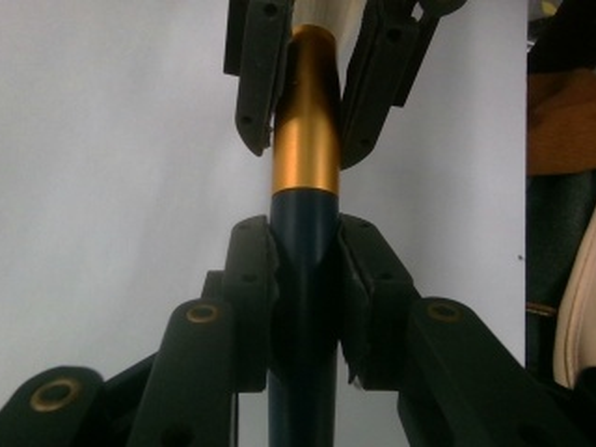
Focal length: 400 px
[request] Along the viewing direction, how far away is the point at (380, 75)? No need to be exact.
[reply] About 4 in
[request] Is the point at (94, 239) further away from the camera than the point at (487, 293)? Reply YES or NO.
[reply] NO
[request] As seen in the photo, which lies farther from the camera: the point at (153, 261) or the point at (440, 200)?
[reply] The point at (440, 200)
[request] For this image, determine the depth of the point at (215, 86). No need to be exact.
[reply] About 7 in
